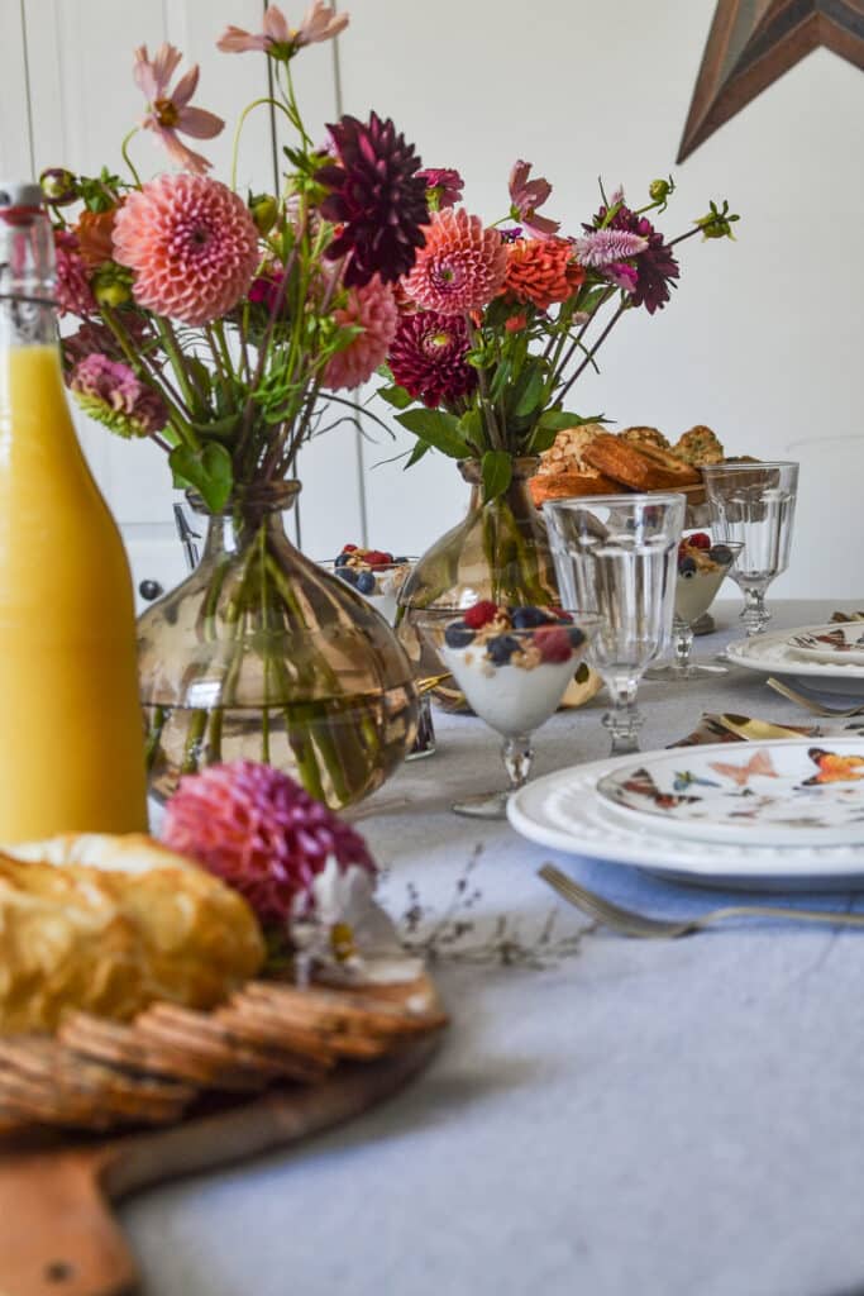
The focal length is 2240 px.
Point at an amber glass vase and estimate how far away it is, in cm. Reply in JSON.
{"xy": [271, 663], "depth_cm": 129.5}
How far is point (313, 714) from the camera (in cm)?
129.4
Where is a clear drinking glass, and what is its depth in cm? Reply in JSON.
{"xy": [621, 587], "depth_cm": 144.6}
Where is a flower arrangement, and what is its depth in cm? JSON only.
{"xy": [520, 317], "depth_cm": 157.7}
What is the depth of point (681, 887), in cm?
118.3
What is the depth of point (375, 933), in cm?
106.6
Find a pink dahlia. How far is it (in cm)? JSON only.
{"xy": [261, 835], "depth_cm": 103.8}
